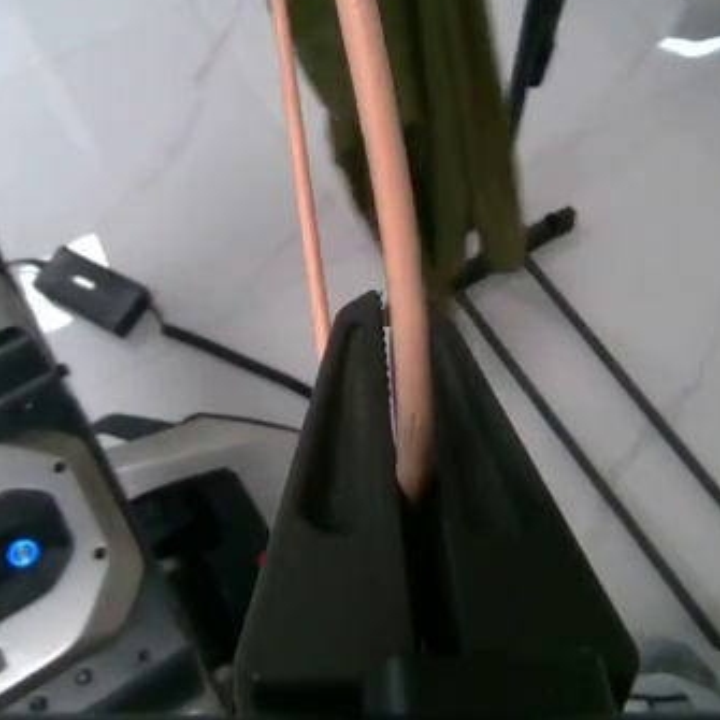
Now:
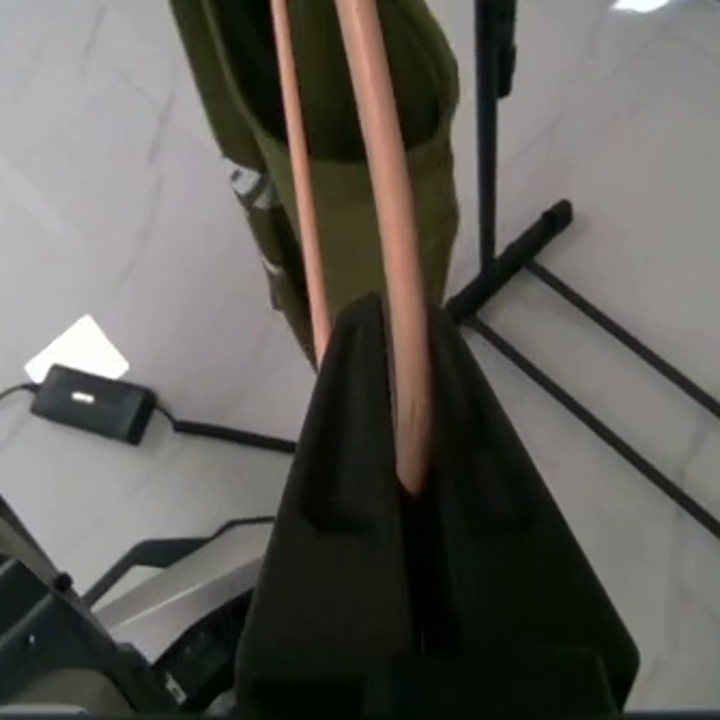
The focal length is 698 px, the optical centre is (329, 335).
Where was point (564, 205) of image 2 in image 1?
[568, 212]
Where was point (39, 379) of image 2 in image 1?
[47, 257]
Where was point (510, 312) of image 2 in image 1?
[496, 298]
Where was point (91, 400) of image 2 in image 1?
[90, 287]
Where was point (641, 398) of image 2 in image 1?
[595, 400]
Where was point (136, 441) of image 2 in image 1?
[124, 334]
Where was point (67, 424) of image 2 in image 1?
[64, 304]
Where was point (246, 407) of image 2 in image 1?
[232, 327]
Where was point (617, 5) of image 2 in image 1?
[664, 43]
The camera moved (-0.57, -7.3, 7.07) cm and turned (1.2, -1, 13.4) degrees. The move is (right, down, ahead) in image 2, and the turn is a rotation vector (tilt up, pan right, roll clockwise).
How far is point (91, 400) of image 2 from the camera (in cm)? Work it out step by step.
In image 1: (90, 287)
Lens distortion: small
Without the rotation = (90, 287) rotated by (-1.2, 1, -13.4) degrees = (101, 357)
Parallax in y = 357 - 400 = -43 px
Pixels from centre = 357 - 335 = 22 px
Depth = (focal length * move down - pixels from centre * move ahead) / parallax = (698 * (-7.3) - 22 * 7.07) / (-43) = (-5095.4 - 155.54) / (-43) = -5250.94 / (-43) = 122.1 cm
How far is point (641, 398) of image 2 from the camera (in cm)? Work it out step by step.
In image 1: (595, 400)
Lens distortion: small
Without the rotation = (595, 400) rotated by (-1.2, 1, -13.4) degrees = (619, 350)
Parallax in y = 350 - 398 = -48 px
Pixels from centre = 350 - 335 = 15 px
Depth = (focal length * move down - pixels from centre * move ahead) / parallax = (698 * (-7.3) - 15 * 7.07) / (-48) = (-5095.4 - 106.05) / (-48) = -5201.45 / (-48) = 108.4 cm
